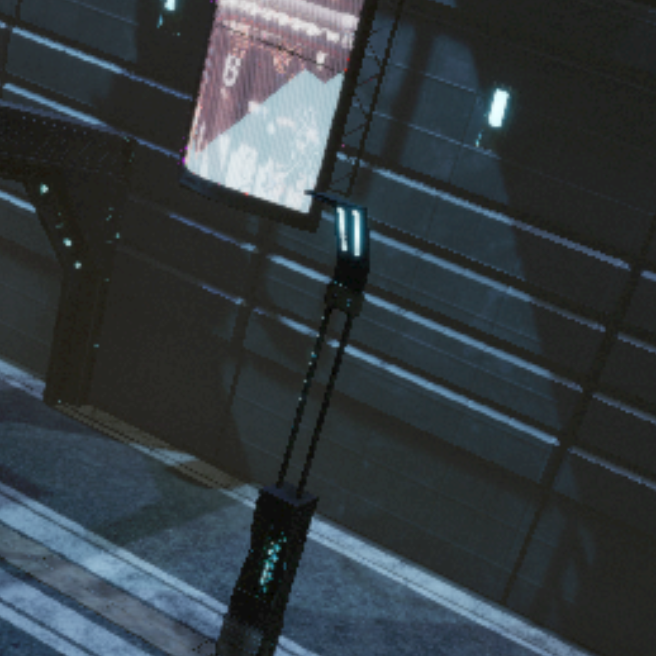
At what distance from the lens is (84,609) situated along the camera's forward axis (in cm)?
1029

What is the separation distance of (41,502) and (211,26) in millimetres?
7691

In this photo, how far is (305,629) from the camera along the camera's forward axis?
1086 cm

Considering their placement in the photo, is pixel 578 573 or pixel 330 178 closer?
pixel 578 573

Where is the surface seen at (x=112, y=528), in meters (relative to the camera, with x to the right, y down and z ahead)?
(-3.06, 2.99, 12.38)

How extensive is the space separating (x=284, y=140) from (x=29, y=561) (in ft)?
24.7

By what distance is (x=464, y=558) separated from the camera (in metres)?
13.1

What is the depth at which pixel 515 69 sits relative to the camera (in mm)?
12510

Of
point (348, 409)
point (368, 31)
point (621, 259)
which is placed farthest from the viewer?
point (348, 409)

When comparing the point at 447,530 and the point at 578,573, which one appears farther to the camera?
the point at 447,530

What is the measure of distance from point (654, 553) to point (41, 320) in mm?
12422

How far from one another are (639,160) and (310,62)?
4999mm

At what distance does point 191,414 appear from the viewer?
52.0ft

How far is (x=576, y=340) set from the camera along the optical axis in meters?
11.9

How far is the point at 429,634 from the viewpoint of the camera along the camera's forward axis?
37.5ft

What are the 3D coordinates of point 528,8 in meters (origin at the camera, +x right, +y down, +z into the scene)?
(2.92, -4.39, 12.19)

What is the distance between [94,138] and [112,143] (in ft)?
1.24

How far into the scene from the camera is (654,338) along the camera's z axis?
37.2 feet

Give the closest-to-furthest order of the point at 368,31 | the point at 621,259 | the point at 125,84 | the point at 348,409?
1. the point at 621,259
2. the point at 368,31
3. the point at 348,409
4. the point at 125,84

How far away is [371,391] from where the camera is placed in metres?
13.7

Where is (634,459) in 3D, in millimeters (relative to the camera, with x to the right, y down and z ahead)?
(4576, 1925, 11431)

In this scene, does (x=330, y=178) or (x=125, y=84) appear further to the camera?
(x=125, y=84)

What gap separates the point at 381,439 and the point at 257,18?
6.96m
